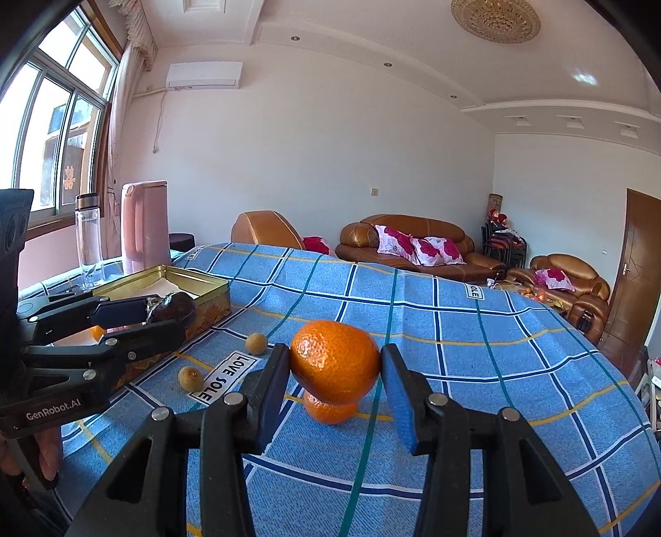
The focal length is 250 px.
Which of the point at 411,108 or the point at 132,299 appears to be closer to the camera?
the point at 132,299

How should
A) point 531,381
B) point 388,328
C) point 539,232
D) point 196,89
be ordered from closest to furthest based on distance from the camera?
point 531,381 → point 388,328 → point 196,89 → point 539,232

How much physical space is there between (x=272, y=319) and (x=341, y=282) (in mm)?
144

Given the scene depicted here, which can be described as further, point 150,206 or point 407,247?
point 407,247

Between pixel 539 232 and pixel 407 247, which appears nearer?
pixel 407 247

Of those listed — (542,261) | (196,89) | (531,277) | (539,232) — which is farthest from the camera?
(539,232)

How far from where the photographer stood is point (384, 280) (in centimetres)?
44.9

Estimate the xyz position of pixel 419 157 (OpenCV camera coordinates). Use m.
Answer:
(1.162, -1.721, 2.983)

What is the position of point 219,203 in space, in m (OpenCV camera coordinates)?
(-1.159, -0.823, 2.298)

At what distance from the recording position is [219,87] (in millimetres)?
1808

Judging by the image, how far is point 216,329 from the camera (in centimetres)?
33.0

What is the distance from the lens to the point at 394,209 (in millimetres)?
3079

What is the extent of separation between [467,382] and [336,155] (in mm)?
2820

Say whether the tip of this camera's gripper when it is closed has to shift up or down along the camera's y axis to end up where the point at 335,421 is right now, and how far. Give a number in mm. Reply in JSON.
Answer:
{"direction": "down", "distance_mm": 76}

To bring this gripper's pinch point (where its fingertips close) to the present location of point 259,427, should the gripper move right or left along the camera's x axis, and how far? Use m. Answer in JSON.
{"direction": "left", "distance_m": 0.024}

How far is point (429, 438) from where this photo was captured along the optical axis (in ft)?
0.205

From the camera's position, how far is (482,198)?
3.669 m

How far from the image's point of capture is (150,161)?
6.031ft

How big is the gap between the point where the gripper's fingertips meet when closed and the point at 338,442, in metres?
0.106

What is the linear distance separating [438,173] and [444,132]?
0.689 metres

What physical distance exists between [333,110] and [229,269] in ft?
8.884

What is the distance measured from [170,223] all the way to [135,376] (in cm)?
253.1

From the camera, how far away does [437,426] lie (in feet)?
0.217

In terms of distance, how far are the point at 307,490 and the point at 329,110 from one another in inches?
121.10

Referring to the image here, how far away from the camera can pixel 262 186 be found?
7.937ft

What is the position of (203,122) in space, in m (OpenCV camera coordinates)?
(-1.316, -1.636, 1.925)

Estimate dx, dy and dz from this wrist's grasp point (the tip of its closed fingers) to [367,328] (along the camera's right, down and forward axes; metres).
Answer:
(0.049, 0.028, 0.243)
